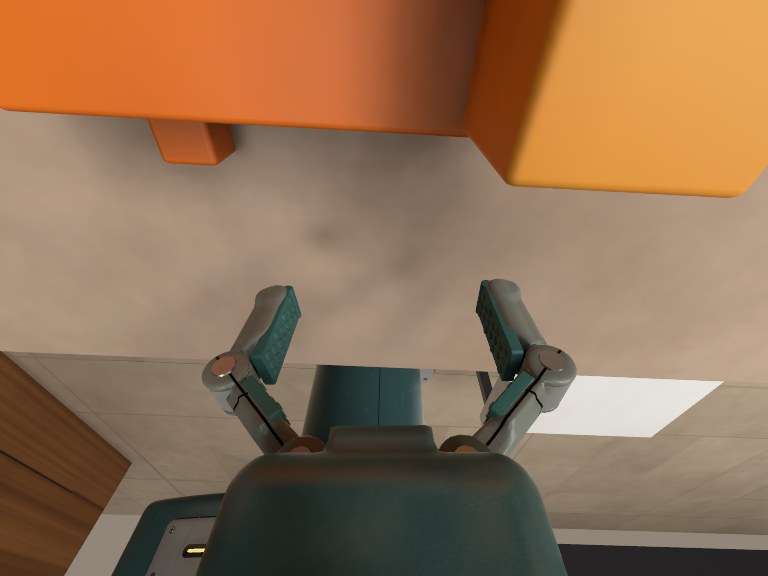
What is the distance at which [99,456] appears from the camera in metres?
1.89

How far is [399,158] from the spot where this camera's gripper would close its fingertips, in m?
0.06

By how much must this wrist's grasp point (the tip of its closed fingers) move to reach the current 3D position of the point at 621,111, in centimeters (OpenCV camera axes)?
(3.2, -2.8, -7.8)

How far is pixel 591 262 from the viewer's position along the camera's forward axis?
0.16 metres

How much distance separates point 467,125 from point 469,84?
11mm

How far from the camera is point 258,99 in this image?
7.6 cm

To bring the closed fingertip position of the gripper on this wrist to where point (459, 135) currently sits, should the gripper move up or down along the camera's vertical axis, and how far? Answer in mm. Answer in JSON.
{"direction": "up", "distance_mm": 44}

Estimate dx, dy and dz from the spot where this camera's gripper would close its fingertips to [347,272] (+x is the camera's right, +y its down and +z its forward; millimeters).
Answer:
(-21, -12, 46)

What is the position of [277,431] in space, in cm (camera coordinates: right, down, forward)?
(-2.7, 3.6, 7.6)

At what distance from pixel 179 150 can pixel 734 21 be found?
13.6 cm

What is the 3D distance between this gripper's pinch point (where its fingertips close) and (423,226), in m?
0.05

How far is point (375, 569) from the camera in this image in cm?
4.3

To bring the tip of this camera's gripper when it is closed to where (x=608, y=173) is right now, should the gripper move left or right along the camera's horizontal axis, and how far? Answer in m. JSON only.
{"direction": "right", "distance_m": 0.034}

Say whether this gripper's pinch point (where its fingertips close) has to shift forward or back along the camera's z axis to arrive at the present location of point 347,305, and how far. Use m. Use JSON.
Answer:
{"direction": "forward", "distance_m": 0.062}

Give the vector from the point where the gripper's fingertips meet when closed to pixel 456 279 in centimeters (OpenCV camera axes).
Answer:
(3.9, -0.8, 4.8)

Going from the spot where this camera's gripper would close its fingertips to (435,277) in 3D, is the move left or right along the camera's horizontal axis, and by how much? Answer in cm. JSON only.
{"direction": "right", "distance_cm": 2.7}

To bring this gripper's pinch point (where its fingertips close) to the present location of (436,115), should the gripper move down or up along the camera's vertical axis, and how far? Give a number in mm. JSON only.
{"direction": "up", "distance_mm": 47}

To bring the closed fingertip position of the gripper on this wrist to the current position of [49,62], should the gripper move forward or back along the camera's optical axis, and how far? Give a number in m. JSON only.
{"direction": "back", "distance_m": 0.048}

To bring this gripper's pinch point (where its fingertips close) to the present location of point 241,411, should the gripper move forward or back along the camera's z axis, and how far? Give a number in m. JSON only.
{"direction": "back", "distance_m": 0.040}

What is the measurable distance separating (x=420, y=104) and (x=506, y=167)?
0.04 m
